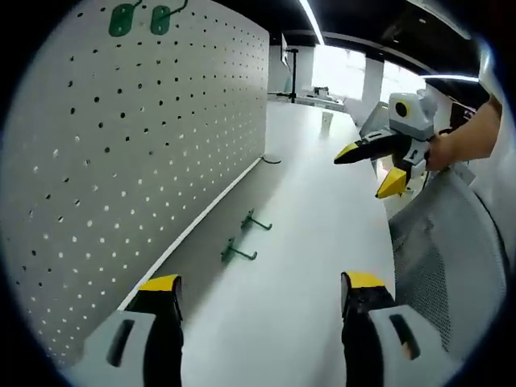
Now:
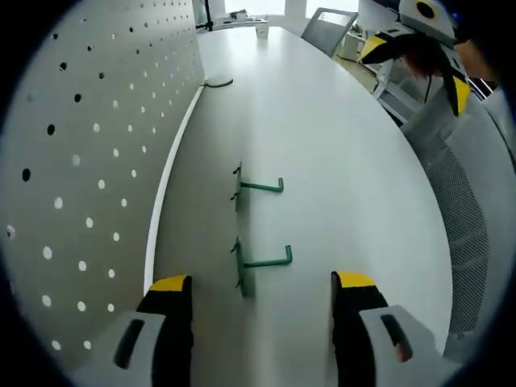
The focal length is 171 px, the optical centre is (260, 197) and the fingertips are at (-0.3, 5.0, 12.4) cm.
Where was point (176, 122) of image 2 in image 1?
[225, 181]
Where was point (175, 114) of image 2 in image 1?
[227, 174]
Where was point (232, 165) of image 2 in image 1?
[250, 208]
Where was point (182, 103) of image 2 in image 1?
[240, 167]
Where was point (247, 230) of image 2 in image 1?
[241, 238]
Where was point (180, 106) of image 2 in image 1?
[234, 168]
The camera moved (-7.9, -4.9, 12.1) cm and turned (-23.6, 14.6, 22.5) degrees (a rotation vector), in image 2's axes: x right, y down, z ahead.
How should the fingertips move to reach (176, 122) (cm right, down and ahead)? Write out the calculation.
In image 1: (225, 181)
Lens distortion: too large to triangulate
Depth ≈ 18.0 cm
Right of the camera ≈ -10.4 cm
Down from the camera ≈ -9.4 cm
From the fingertips = (right, down, depth) − fingertips = (-10.4, -9.4, 18.0) − (-0.3, 5.0, 12.4) = (-10.1, -14.4, 5.6) cm
If I closed now, would that point be between the fingertips? no
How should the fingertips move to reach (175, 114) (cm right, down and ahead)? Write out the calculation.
In image 1: (227, 174)
Lens distortion: too large to triangulate
Depth ≈ 17.3 cm
Right of the camera ≈ -10.4 cm
Down from the camera ≈ -10.1 cm
From the fingertips = (right, down, depth) − fingertips = (-10.4, -10.1, 17.3) − (-0.3, 5.0, 12.4) = (-10.1, -15.1, 4.9) cm
If I closed now, would that point be between the fingertips? no
